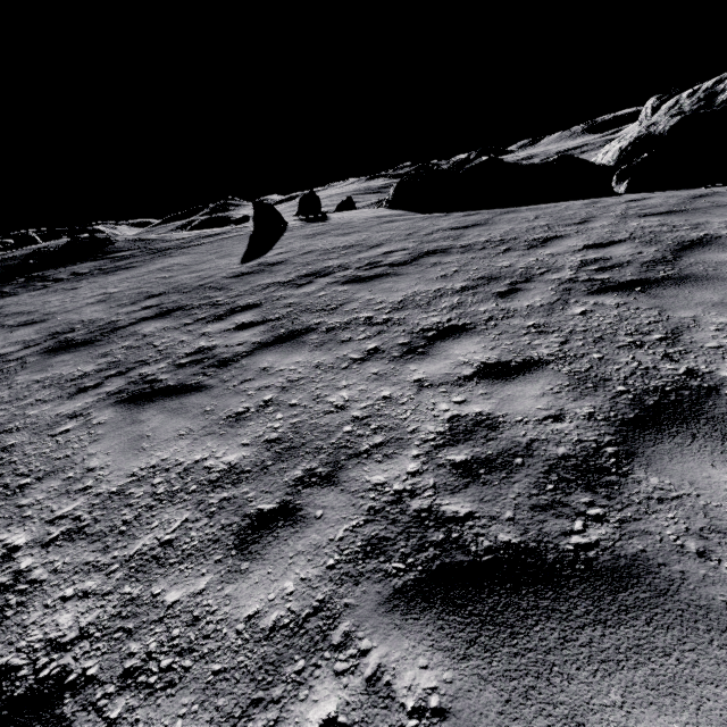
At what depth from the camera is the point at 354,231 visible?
12.2 metres

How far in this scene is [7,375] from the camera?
20.2 ft

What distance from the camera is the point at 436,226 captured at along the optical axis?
10.3 m

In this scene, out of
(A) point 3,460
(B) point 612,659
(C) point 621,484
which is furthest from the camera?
(A) point 3,460

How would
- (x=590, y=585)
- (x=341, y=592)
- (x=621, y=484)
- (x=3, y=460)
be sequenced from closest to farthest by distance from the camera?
1. (x=590, y=585)
2. (x=341, y=592)
3. (x=621, y=484)
4. (x=3, y=460)

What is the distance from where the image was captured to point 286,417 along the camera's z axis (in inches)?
131

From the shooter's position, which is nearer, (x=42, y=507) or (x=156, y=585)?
(x=156, y=585)

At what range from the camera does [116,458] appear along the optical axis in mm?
3301

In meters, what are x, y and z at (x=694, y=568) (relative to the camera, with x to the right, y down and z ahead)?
(1.46, 0.91, 1.60)

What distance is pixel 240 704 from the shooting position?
151 centimetres

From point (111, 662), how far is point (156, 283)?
1099 centimetres

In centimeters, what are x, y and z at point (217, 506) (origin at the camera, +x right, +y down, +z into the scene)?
(-101, 99, 253)

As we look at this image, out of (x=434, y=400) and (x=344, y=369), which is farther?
(x=344, y=369)

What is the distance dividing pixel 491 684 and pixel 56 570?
8.60 ft

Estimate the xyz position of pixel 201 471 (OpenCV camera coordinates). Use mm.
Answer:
(-1285, 861, 2885)

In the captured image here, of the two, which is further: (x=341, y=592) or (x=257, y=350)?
(x=257, y=350)

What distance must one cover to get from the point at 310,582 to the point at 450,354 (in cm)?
248

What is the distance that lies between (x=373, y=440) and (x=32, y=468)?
3296mm

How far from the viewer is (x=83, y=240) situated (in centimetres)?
2212

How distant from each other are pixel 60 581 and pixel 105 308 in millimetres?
8876

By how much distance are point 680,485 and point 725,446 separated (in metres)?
0.46

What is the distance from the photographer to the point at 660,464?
211cm

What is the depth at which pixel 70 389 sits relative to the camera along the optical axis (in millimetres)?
5027
